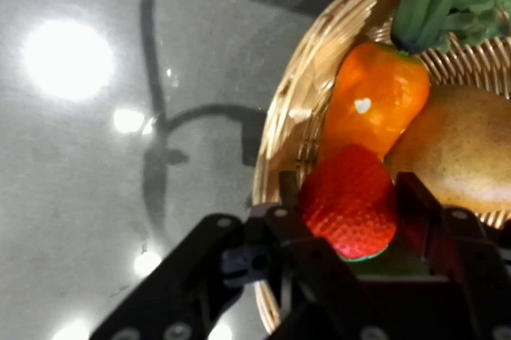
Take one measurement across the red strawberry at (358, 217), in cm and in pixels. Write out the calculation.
True size ≈ 4.4 cm
Opposite edges: (322, 161), (381, 252)
Size in the image = √((381 − 322)² + (252 − 161)²) = 108 px
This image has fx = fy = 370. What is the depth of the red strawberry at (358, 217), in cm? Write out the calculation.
Distance from the camera = focal length × true size ÷ size in the image = 370 × 4.4 ÷ 108 = 15.1 cm
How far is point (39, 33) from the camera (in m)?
0.174
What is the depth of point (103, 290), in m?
0.224
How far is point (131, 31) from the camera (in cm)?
18.1
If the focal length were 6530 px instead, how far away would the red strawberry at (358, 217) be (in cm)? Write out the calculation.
Distance from the camera = focal length × true size ÷ size in the image = 6530 × 4.4 ÷ 108 = 266.0 cm
